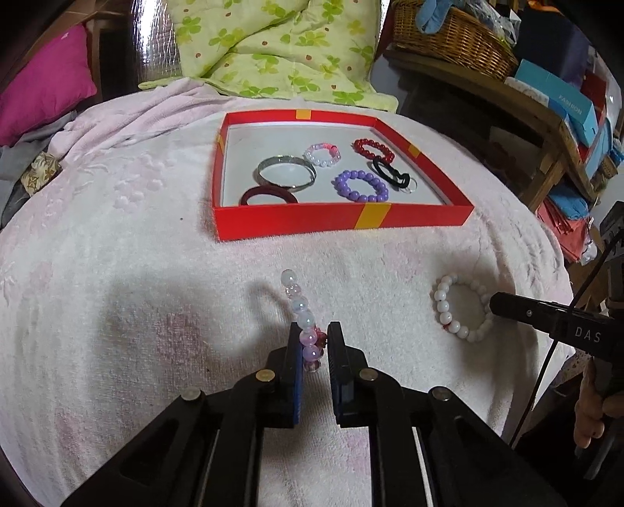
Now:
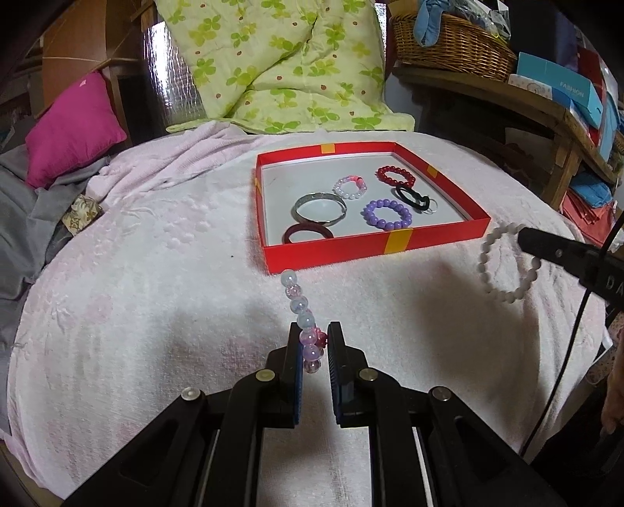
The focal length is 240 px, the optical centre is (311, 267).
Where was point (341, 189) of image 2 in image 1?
[313, 155]
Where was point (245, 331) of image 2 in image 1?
[186, 308]
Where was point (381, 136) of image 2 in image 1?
[361, 112]
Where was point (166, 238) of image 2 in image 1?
[114, 196]
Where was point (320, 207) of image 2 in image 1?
[287, 171]
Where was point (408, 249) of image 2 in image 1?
[382, 227]
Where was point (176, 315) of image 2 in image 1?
[112, 285]
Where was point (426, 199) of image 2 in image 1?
[405, 177]
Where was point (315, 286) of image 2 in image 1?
[271, 259]
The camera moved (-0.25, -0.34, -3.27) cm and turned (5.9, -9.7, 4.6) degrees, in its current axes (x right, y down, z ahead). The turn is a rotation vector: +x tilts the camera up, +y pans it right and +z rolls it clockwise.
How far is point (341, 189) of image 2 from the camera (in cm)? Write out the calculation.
In image 1: (313, 155)
Lens distortion: too large to triangulate
Depth by eye ≈ 31.3 cm
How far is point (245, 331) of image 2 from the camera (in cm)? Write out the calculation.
In image 1: (186, 308)
Lens distortion: too large to triangulate
Depth by eye ≈ 18.0 cm
